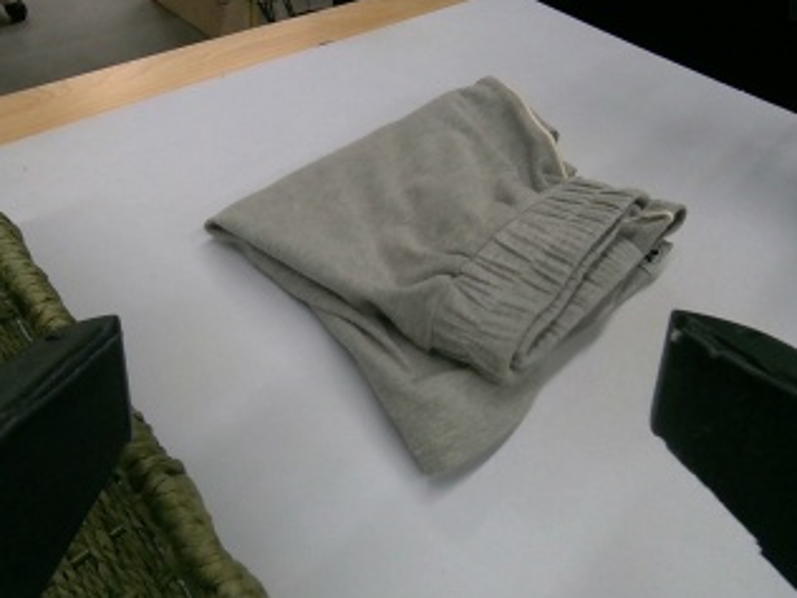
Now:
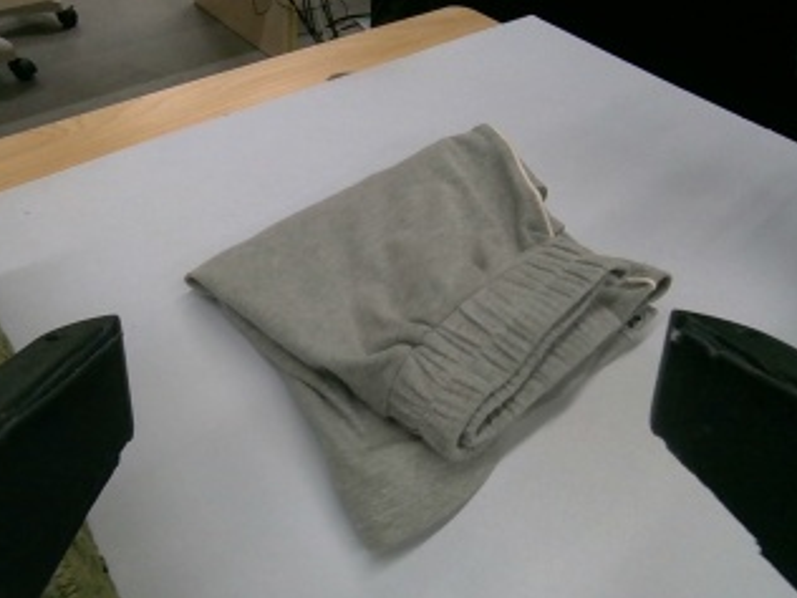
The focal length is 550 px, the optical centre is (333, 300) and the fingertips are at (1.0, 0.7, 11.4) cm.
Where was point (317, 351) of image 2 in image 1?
[358, 283]
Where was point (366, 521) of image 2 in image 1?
[426, 444]
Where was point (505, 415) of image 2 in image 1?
[550, 337]
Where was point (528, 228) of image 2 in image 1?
[543, 171]
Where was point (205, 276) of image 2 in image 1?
[228, 220]
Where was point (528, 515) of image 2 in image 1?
[577, 437]
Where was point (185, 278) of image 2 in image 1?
[205, 225]
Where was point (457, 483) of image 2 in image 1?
[507, 407]
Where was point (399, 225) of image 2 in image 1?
[416, 171]
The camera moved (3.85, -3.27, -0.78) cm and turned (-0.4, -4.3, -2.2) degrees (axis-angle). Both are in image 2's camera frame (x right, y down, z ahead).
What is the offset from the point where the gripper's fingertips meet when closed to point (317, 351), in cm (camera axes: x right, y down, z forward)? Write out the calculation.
Match in image 1: (358, 283)
Lens distortion: small
With the camera's turn undone = (358, 283) rotated by (0.4, 4.3, 2.2) degrees = (400, 281)
Parallax in x = 400 - 317 = 83 px
Pixels from centre = 400 - 333 = 67 px
Depth = (focal length * move right - pixels from centre * move ahead) / parallax = (550 * 3.85 - 67 * (-0.78)) / 83 = (2117.5 - (-52.26)) / 83 = 2169.76 / 83 = 26.1 cm
Right of the camera = (x - centre x) * depth / focal length = (317 - 333) * 26.1 / 550 = -0.8 cm
Down from the camera = (y - centre y) * depth / focal length = (351 - 300) * 26.1 / 550 = 2.4 cm
From the fingertips = (right, down, depth) - fingertips = (-0.8, 2.4, 26.1) - (1.0, 0.7, 11.4) = (-1.8, 1.7, 14.7) cm
Would closing now pinch that exact spot? no
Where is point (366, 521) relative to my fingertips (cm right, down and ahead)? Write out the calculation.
Match in image 1: (426, 444)
Lens distortion: small
With the camera's turn undone = (426, 444) rotated by (0.4, 4.3, 2.2) degrees = (463, 446)
Parallax in x = 463 - 366 = 97 px
Pixels from centre = 463 - 333 = 130 px
Depth = (focal length * move right - pixels from centre * move ahead) / parallax = (550 * 3.85 - 130 * (-0.78)) / 97 = (2117.5 - (-101.4)) / 97 = 2218.9 / 97 = 22.9 cm
Right of the camera = (x - centre x) * depth / focal length = (366 - 333) * 22.9 / 550 = 1.4 cm
Down from the camera = (y - centre y) * depth / focal length = (521 - 300) * 22.9 / 550 = 9.2 cm
From the fingertips = (right, down, depth) - fingertips = (1.4, 9.2, 22.9) - (1.0, 0.7, 11.4) = (0.4, 8.5, 11.5) cm
Would closing now pinch that exact spot? no
